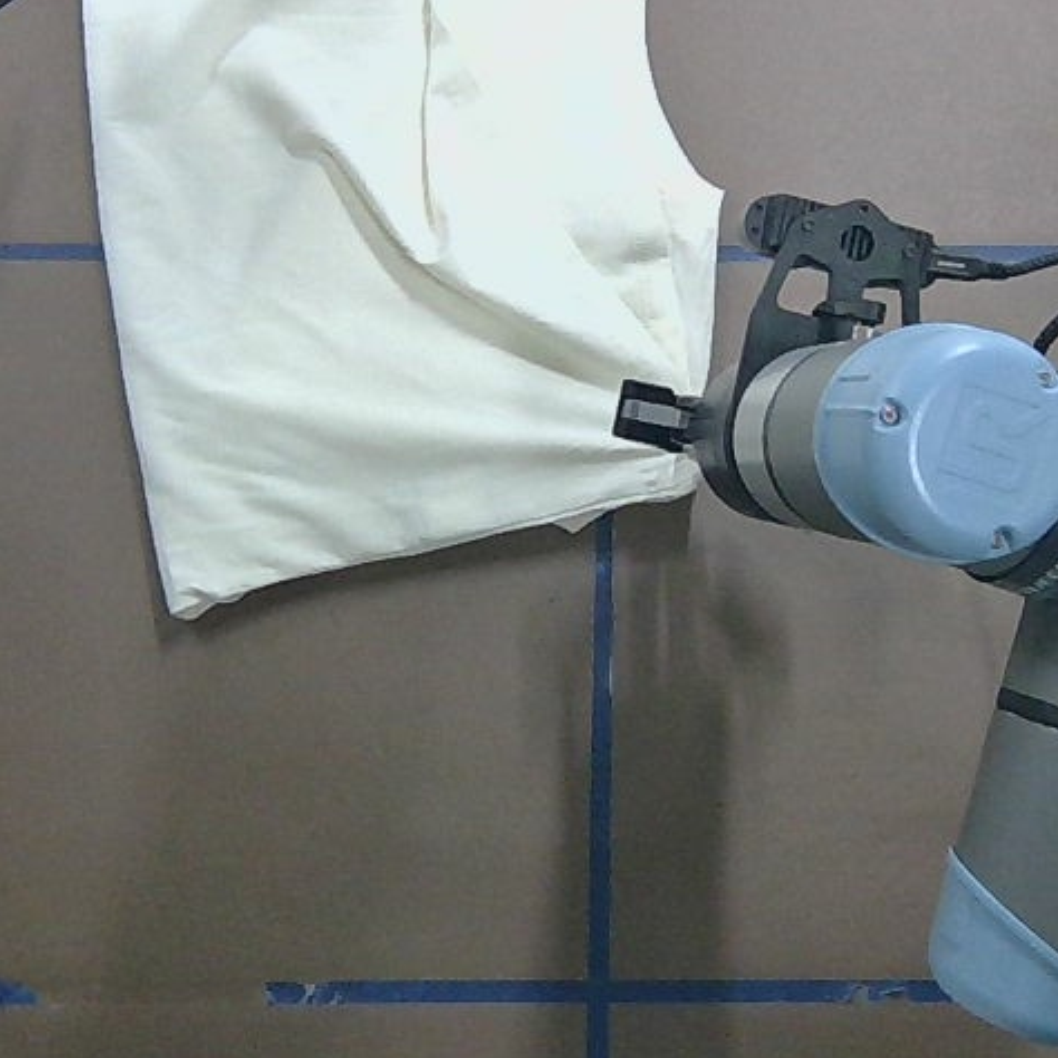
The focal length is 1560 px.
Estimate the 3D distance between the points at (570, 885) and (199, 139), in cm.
46.9
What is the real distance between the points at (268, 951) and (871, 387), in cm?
44.9
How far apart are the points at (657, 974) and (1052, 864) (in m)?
0.290
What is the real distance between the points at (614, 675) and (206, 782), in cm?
21.4
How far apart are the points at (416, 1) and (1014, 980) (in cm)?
66.3
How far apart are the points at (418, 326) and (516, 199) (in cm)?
10.0
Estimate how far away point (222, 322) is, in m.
0.859
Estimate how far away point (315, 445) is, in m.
0.827
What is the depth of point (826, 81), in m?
0.939
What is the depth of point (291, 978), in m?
0.758
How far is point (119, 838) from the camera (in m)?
0.784
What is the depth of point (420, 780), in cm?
79.2
